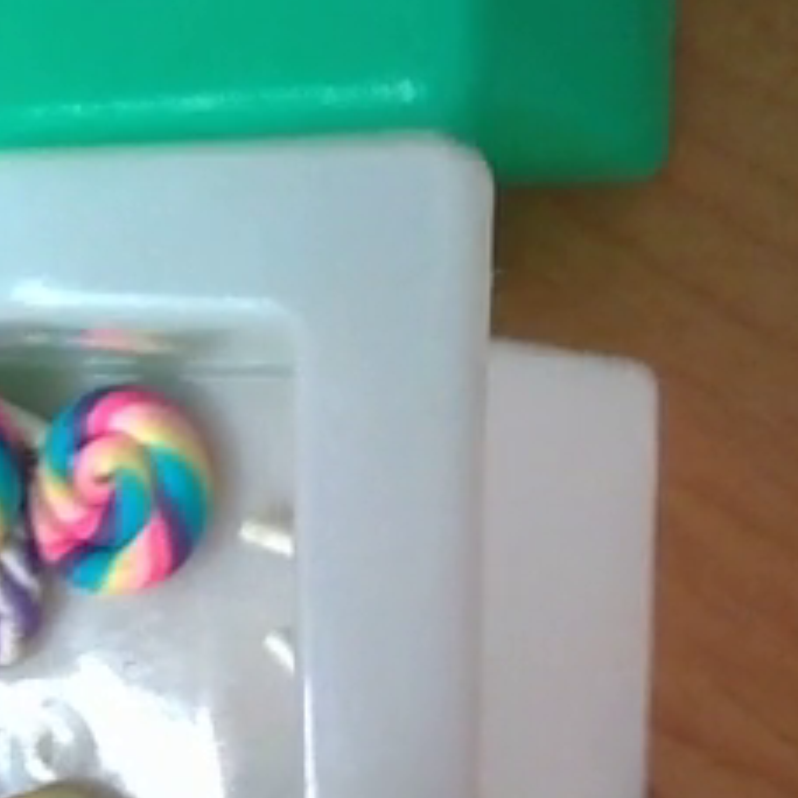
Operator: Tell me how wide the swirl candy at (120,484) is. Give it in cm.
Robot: approximately 2.1 cm
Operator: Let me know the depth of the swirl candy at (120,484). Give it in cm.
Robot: approximately 15.7 cm
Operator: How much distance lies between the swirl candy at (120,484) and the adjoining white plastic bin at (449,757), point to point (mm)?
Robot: approximately 93 mm
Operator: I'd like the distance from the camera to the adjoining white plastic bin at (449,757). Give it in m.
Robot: approximately 0.079 m
